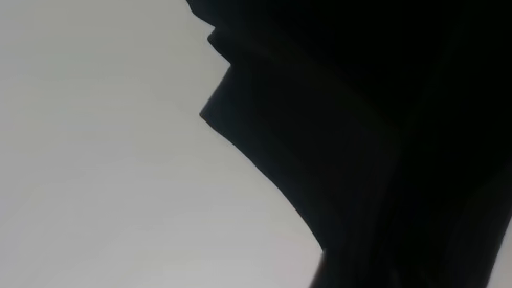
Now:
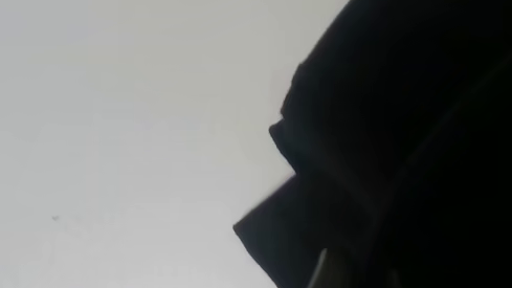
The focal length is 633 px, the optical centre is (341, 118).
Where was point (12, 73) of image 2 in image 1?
[46, 58]
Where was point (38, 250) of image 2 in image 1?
[95, 179]
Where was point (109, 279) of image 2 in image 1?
[151, 183]
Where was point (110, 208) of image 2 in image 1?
[139, 133]
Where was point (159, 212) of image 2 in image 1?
[174, 125]
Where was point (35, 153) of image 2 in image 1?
[76, 110]
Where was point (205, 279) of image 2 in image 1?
[217, 162]
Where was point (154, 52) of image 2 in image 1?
[142, 14]
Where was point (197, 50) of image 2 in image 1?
[171, 5]
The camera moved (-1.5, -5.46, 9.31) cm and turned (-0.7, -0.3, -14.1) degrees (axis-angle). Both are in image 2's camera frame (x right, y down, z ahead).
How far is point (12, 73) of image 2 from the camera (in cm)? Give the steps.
Match in image 1: (46, 58)
Lens distortion: small
Corrected for the turn = (46, 58) rotated by (0.7, 0.3, 14.1) degrees = (74, -19)
Shift in y = -19 − 73 = -92 px
Pixels from centre = -19 − 118 = -137 px
Depth = (focal length × move down − pixels from centre × move ahead) ÷ shift = (633 × (-5.46) − (-137) × 9.31) ÷ (-92) = (-3456.18 − (-1275.47)) ÷ (-92) = -2180.71 ÷ (-92) = 23.7 cm
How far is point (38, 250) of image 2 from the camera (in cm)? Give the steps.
Match in image 1: (95, 179)
Lens distortion: small
Corrected for the turn = (95, 179) rotated by (0.7, 0.3, 14.1) degrees = (92, 110)
Shift in y = 110 − 250 = -140 px
Pixels from centre = 110 − 118 = -8 px
Depth = (focal length × move down − pixels from centre × move ahead) ÷ shift = (633 × (-5.46) − (-8) × 9.31) ÷ (-140) = (-3456.18 − (-74.48)) ÷ (-140) = -3381.7 ÷ (-140) = 24.2 cm
